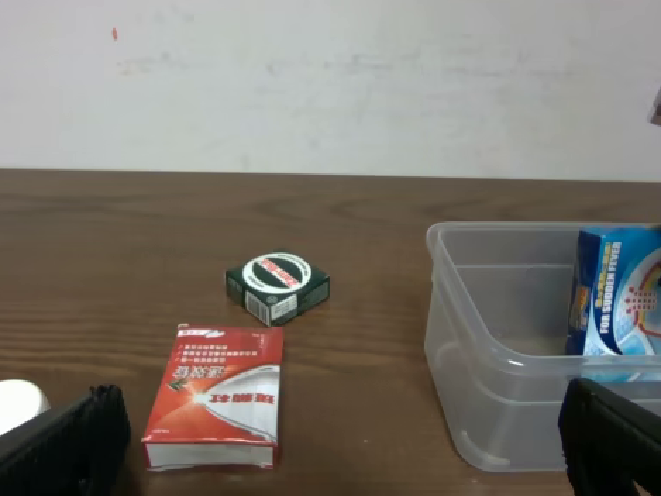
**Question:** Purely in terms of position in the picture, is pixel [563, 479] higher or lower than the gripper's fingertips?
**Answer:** Lower.

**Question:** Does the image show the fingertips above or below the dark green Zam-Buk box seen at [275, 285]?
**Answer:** Below.

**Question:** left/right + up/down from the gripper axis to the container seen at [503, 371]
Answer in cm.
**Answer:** 8.2 cm right / 7.9 cm down.

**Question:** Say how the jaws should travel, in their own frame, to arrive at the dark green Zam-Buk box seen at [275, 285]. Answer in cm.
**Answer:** 4.7 cm left / 11.7 cm down / 24.0 cm forward.

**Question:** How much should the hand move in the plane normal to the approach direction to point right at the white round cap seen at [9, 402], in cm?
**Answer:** 11.8 cm left / 5.2 cm down.

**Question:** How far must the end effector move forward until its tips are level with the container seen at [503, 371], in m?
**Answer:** 0.099 m.

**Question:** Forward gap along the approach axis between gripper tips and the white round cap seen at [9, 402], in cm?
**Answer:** 5.2 cm.

